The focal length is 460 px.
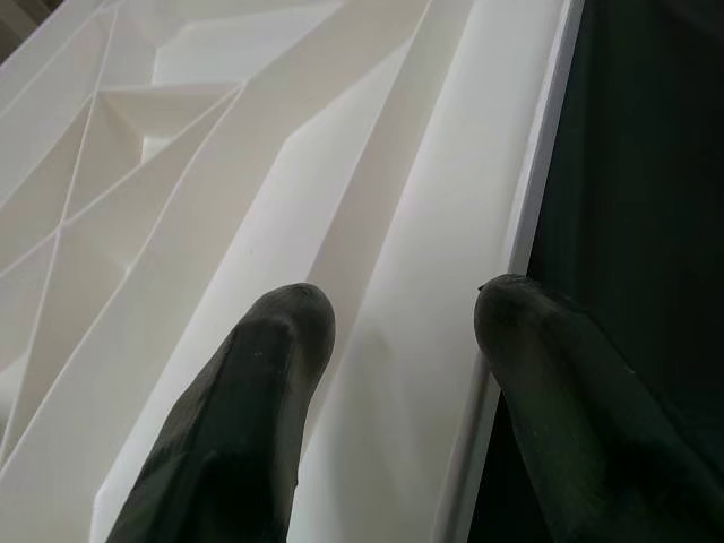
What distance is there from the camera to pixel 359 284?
149 mm

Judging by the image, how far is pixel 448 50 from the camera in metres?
0.185

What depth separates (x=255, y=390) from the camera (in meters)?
0.061

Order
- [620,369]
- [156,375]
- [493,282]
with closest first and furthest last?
1. [620,369]
2. [493,282]
3. [156,375]

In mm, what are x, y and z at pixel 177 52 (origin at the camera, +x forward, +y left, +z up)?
(274, 114, 131)

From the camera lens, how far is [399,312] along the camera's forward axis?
14.1 cm

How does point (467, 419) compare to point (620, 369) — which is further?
point (467, 419)

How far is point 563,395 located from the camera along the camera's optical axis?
6.4cm

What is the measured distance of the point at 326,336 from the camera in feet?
0.320

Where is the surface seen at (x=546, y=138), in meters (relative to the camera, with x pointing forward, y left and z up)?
(0.159, -0.062, 0.046)

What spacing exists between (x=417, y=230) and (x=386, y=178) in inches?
0.91

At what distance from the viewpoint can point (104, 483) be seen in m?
0.140

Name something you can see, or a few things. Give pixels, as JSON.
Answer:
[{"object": "ribbed underside", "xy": [226, 169]}]

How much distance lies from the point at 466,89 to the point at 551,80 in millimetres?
34

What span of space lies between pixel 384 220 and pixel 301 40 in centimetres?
9.9

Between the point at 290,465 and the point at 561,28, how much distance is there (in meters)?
0.175

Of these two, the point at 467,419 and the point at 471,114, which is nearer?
the point at 467,419

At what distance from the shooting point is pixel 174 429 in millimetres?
63
